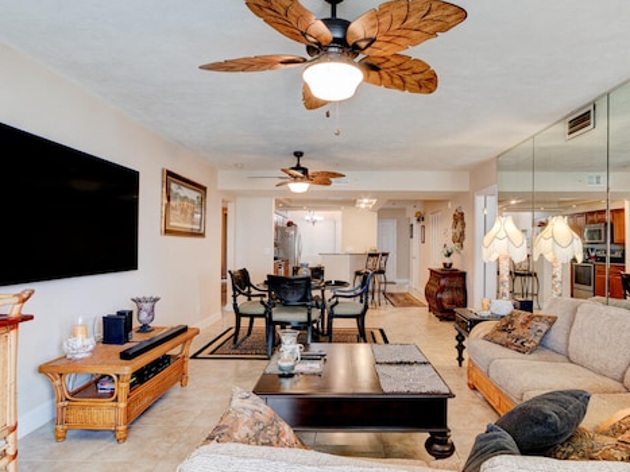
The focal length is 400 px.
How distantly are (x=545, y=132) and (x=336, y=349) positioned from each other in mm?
3063

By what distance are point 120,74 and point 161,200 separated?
185cm

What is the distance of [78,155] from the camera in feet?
10.5

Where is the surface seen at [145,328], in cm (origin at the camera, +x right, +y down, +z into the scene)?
(-142, 78, 355)

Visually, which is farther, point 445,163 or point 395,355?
point 445,163

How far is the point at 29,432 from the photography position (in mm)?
2851

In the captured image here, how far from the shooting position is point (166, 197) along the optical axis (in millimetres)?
4747

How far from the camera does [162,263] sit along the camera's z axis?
4718 millimetres

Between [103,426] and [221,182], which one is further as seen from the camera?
[221,182]

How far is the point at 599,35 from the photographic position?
2.17m

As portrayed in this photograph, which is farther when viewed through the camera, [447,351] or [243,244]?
[243,244]

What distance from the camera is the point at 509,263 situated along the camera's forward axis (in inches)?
166

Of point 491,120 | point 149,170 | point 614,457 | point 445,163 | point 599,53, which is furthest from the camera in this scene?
point 445,163

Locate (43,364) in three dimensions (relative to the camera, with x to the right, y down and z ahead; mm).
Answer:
(-1754, 841, 2798)

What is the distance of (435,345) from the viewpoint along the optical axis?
4.96 metres

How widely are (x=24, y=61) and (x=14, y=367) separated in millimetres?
2021

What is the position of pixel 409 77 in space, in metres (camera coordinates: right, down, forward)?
(0.51, -0.85, 2.11)

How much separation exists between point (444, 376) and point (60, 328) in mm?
3242

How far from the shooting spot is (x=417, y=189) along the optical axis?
627 centimetres

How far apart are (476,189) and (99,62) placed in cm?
494

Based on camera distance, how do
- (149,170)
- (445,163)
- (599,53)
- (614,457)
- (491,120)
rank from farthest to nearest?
(445,163) → (149,170) → (491,120) → (599,53) → (614,457)

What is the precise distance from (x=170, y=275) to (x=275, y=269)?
4320mm

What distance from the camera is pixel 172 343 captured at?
3.36 metres
